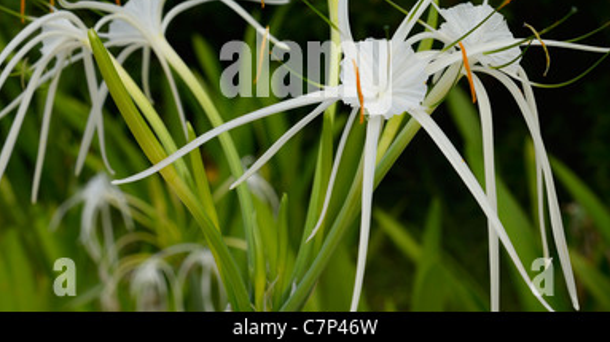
<question>Planning a pinch grasp: is the flower center cup located at 383,77 narrower than the 3 in finger gap?
[A] No
[B] Yes</question>
<answer>B</answer>
<question>The narrow curved white petal located at 548,183: how long?
[A] 3 in
[B] 8 in
[C] 6 in
[D] 4 in</question>
<answer>D</answer>
<question>Check the length of the white petal located at 231,126.
[A] 7 in
[B] 4 in</question>
<answer>B</answer>
<question>Find the depth of the flower center cup located at 383,77.
[A] 20 in
[B] 12 in
[C] 7 in</question>
<answer>A</answer>
<question>Camera-to-spider lily bloom located at 373,101 range?
[A] 20 in
[B] 31 in
[C] 13 in</question>
<answer>A</answer>
